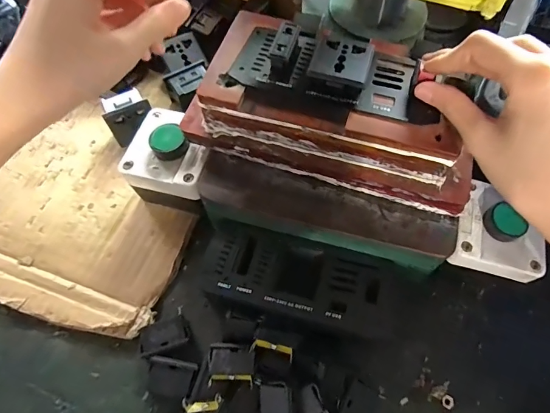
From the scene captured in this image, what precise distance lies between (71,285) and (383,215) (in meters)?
0.255

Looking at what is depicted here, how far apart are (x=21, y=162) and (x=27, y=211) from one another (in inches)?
2.11

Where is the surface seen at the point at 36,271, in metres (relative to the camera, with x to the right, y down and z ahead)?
(-0.192, 0.052, 0.332)

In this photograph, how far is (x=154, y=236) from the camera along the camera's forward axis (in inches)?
13.41

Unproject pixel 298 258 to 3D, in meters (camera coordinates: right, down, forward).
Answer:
(0.020, 0.040, 0.290)

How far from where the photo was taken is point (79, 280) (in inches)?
12.87

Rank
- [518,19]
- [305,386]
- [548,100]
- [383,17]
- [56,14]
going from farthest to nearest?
[383,17]
[518,19]
[305,386]
[56,14]
[548,100]

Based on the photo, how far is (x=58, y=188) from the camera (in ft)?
1.186

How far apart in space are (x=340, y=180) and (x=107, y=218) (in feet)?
0.684

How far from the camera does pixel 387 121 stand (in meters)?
0.239

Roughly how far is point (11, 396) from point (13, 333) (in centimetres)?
4.5

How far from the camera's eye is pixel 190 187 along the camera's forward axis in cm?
29.9

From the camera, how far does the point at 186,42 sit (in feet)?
1.267

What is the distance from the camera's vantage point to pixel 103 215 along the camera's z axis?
34.8 centimetres

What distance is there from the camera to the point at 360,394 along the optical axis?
0.891ft

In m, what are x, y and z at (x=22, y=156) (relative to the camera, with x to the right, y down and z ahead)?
(-0.230, -0.048, 0.373)

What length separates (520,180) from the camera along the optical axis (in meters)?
0.185

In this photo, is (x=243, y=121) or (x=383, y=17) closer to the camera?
(x=243, y=121)

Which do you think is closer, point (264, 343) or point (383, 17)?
point (264, 343)

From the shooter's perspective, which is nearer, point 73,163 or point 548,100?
point 548,100

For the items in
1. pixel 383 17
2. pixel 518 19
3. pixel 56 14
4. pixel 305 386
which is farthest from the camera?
pixel 383 17

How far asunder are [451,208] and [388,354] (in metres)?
0.121

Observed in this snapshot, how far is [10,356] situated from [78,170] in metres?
0.158
